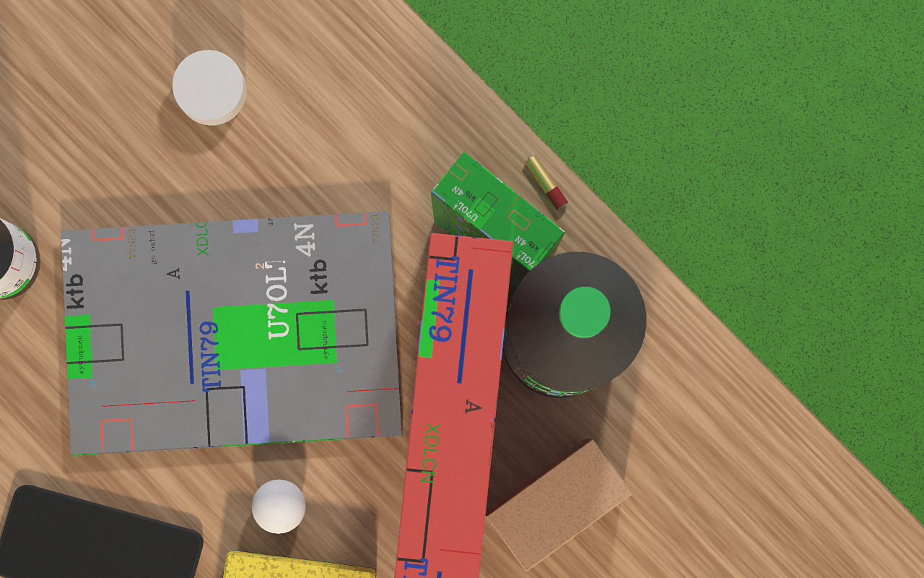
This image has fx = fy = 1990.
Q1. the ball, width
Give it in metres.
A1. 0.04 metres.

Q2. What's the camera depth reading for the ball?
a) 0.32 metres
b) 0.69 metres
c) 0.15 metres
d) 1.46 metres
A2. d

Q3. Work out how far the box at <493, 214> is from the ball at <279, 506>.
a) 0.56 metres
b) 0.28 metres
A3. b

